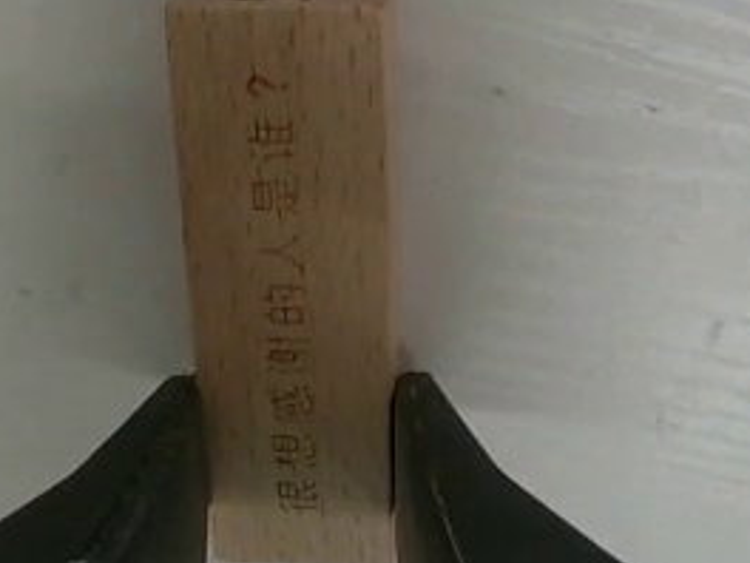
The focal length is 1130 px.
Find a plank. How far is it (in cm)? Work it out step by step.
Pixel: (285, 61)
Endpoints: (188, 274), (392, 272)
Size in pixels = √((392 − 188)² + (274 − 272)²) = 204 px
Physical size ≈ 2.4 cm
Depth = focal length × physical size ÷ size in pixels = 1130 × 2.4 ÷ 204 = 13.3 cm
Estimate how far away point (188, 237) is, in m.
0.131
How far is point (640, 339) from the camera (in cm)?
14.6
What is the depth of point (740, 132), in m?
0.133
